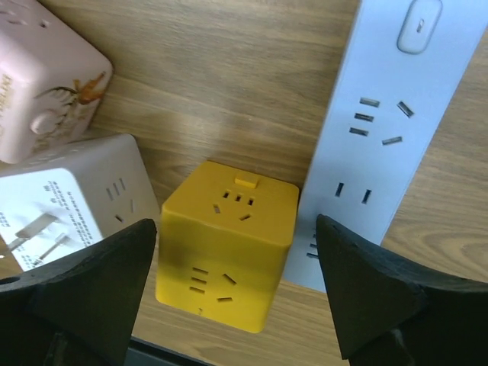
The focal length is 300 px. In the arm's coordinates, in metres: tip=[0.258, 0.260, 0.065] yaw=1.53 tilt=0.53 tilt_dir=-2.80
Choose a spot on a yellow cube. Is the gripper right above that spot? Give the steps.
Yellow cube: pixel (227, 223)
Going straight down, the gripper lands at: (234, 224)
Error right in the picture ≈ 0.002 m
Error up in the picture ≈ 0.010 m
Picture right, in the arm's axes = (cos(yaw), sin(yaw)) = (cos(1.53), sin(1.53)) = (0.041, 0.999)
Picture up, in the arm's axes = (-sin(yaw), cos(yaw)) = (-0.999, 0.041)
Move = error right × picture right + error up × picture up = 0.002 × (0.041, 0.999) + 0.010 × (-0.999, 0.041) = (-0.010, 0.002) m
Target = tip + move = (0.258, 0.260) + (-0.010, 0.002) = (0.248, 0.262) m
Distance to move = √((-0.010)² + 0.002²) = 0.010 m
Lined up (within 0.02 m)? 0.010 < 0.02, so yes
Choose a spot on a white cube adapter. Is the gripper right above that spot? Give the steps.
White cube adapter: pixel (73, 194)
Going straight down, the gripper lands at: (234, 224)
Error right in the picture ≈ -0.070 m
Error up in the picture ≈ 0.020 m
Picture right, in the arm's axes = (cos(yaw), sin(yaw)) = (cos(1.53), sin(1.53)) = (0.041, 0.999)
Picture up, in the arm's axes = (-sin(yaw), cos(yaw)) = (-0.999, 0.041)
Move = error right × picture right + error up × picture up = -0.070 × (0.041, 0.999) + 0.020 × (-0.999, 0.041) = (-0.023, -0.069) m
Target = tip + move = (0.258, 0.260) + (-0.023, -0.069) = (0.235, 0.191) m
Distance to move = √((-0.023)² + (-0.069)²) = 0.073 m
Lined up (within 0.02 m)? 0.073 ≥ 0.02, so no
